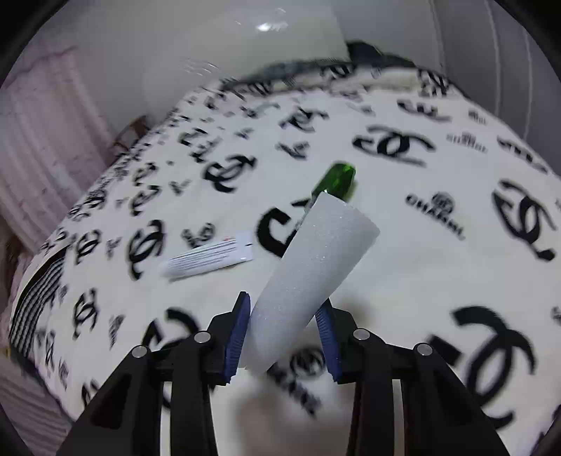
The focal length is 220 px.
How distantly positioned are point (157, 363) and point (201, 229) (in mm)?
217

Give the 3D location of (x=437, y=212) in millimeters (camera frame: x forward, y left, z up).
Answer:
(170, -152, 30)

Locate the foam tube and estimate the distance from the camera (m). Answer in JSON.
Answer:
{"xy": [309, 281], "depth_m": 0.099}

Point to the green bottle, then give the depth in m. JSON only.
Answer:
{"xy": [338, 179], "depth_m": 0.206}

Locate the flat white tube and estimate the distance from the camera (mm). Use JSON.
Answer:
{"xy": [210, 258], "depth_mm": 224}

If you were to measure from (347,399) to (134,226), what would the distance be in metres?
0.433

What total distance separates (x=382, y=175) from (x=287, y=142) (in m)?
0.174

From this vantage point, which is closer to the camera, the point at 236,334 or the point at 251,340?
the point at 236,334

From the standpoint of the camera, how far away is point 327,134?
313mm

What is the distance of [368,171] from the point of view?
23.2 centimetres

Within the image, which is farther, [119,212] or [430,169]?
[119,212]

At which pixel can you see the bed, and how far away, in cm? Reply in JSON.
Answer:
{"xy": [403, 263], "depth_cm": 15.7}

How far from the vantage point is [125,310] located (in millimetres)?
227

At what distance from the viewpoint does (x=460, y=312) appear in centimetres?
11.4

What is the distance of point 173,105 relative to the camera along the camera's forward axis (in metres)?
1.468

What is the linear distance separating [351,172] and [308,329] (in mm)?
157

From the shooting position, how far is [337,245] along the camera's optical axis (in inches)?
3.71

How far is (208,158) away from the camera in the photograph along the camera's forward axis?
405 mm

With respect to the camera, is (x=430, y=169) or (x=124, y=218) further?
(x=124, y=218)

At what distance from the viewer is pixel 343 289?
0.165 metres

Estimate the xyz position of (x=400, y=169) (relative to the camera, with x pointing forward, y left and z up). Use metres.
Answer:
(0.218, -0.140, 0.088)
